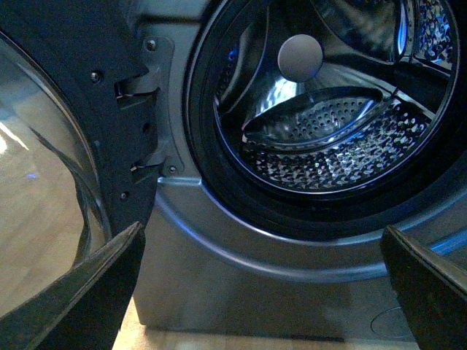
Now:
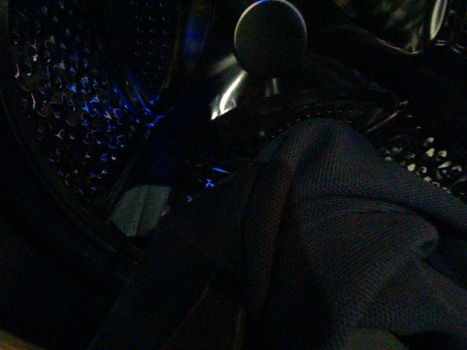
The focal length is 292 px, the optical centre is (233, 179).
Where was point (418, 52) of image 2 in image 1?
[393, 62]
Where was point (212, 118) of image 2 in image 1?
[259, 112]
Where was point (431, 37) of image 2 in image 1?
[399, 53]
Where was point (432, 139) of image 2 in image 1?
[406, 114]
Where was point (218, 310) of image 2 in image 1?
on the gripper
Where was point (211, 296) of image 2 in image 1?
on the gripper
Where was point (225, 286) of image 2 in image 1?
on the gripper
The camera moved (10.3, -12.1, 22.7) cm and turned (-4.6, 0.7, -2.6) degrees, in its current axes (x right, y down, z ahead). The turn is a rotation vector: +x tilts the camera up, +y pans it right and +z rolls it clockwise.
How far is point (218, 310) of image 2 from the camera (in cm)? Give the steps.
Same point in image 1: it moves with the camera, so can't triangulate
Depth by eye ≈ 6.1 cm
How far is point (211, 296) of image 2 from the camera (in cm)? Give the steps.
Same point in image 1: it moves with the camera, so can't triangulate
Depth by eye ≈ 6.4 cm
